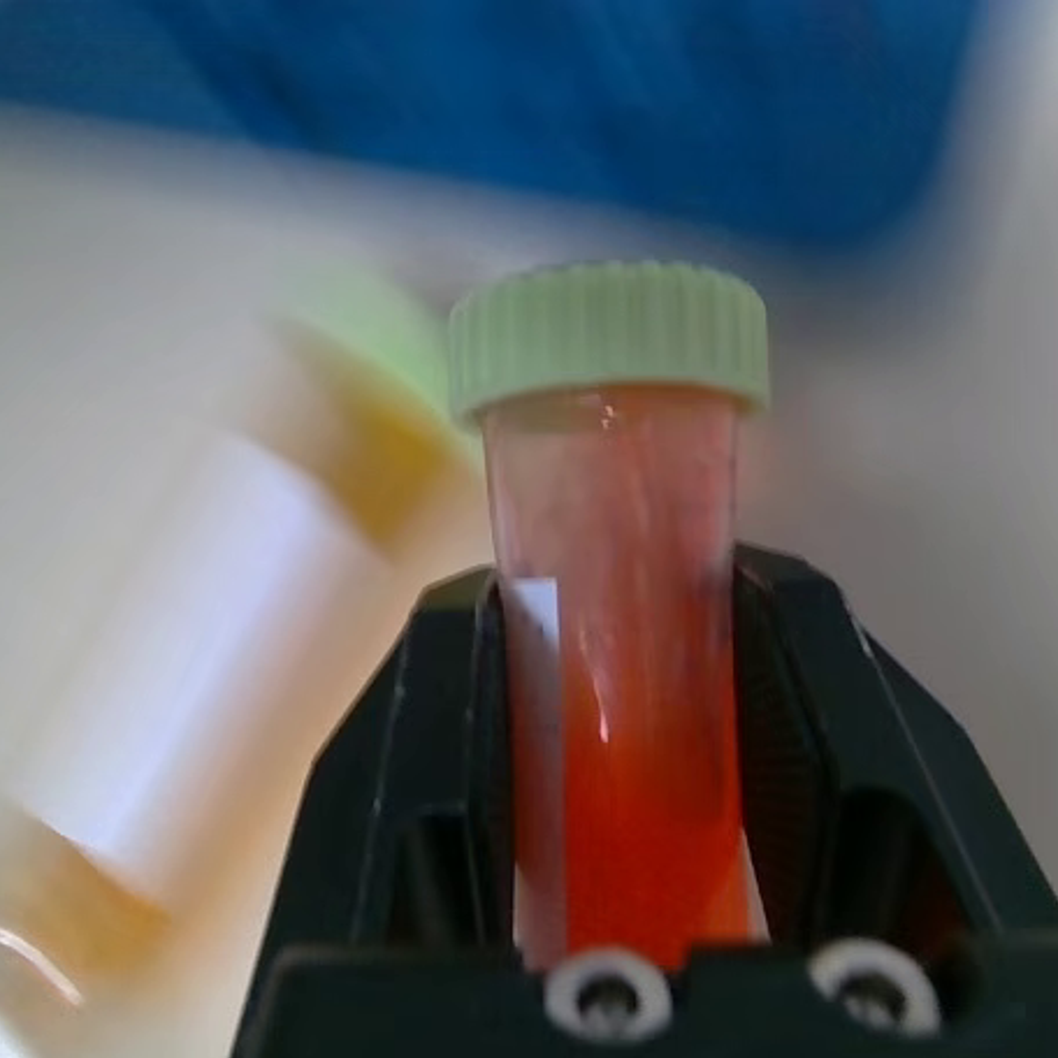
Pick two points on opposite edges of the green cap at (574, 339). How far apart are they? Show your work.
True size ≈ 3.0 cm
Endpoints: (452, 346), (765, 329)
Apparent size = √((765 − 452)² + (346 − 329)²) = 313 px
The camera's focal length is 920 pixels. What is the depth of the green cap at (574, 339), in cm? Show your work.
Depth = focal length × true size ÷ apparent size = 920 × 3.0 ÷ 313 = 8.8 cm
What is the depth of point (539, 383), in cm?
8.3
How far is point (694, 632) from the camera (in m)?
0.087
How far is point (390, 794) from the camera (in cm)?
6.6
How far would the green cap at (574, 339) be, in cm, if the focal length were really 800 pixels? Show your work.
Depth = focal length × true size ÷ apparent size = 800 × 3.0 ÷ 313 = 7.7 cm
